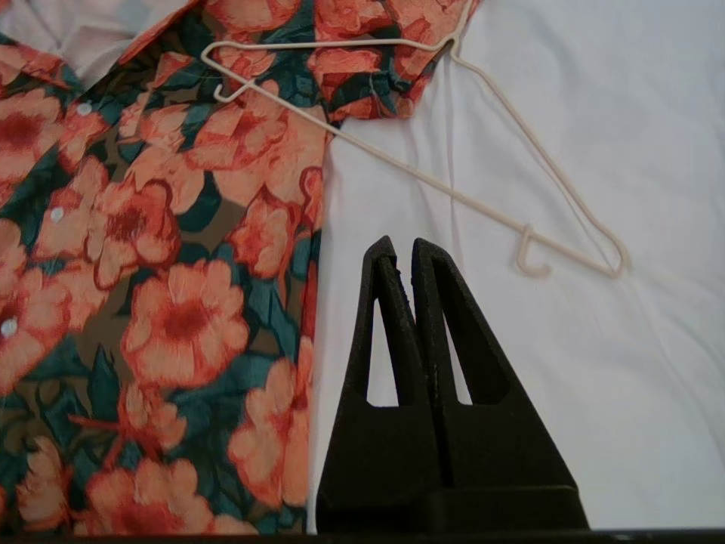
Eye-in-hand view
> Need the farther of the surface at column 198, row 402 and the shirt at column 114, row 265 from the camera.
The shirt at column 114, row 265
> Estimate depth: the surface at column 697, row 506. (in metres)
Around 0.265 m
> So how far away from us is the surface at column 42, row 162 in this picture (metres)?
Around 0.444 m
